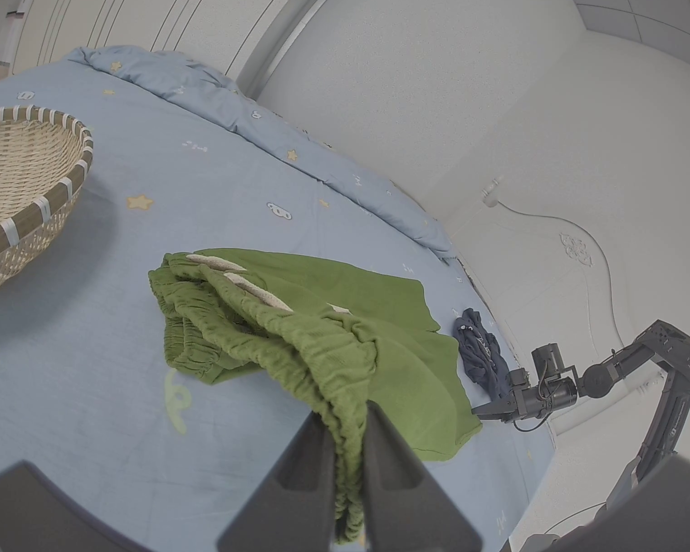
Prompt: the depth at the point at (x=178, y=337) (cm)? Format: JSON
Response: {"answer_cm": 15.3}

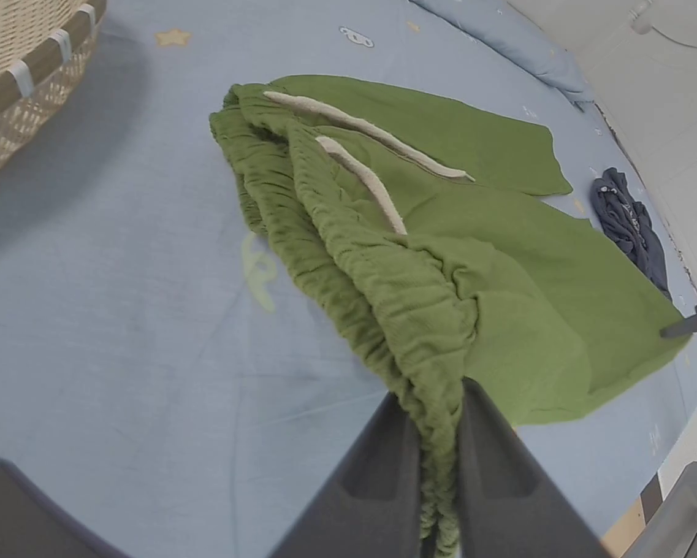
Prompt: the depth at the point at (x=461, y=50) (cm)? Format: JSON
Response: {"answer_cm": 50.5}

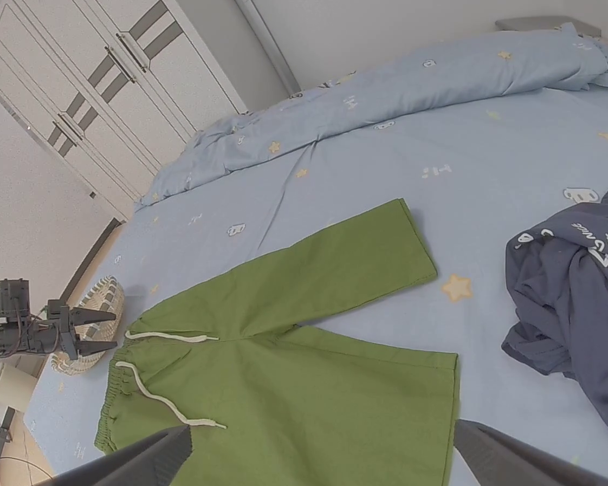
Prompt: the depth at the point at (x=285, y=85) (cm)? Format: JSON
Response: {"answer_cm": 162.6}

